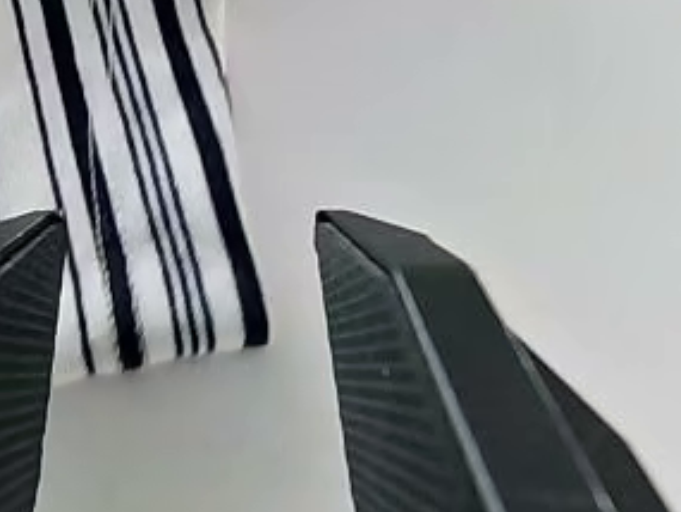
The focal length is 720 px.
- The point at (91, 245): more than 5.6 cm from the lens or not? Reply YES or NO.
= YES
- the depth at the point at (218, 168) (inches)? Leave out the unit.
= 4.9
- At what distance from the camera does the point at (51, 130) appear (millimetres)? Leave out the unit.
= 121
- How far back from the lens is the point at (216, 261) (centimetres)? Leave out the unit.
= 12.0
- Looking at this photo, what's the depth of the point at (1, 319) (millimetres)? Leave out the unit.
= 68
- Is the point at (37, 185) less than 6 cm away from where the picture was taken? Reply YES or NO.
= NO
